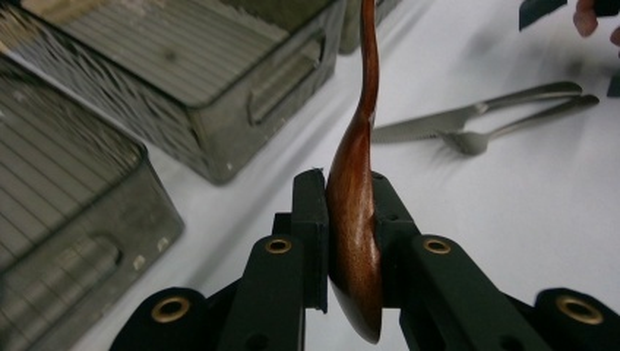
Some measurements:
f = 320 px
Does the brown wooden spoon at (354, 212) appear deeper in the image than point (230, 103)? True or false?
False.

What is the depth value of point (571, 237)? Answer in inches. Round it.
Approximately 8 inches.

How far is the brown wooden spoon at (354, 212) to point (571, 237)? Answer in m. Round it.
Approximately 0.21 meters.

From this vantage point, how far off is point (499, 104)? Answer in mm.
Approximately 271 millimeters.

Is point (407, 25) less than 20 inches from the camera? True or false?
True.

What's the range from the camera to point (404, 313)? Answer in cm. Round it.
Approximately 7 centimeters.

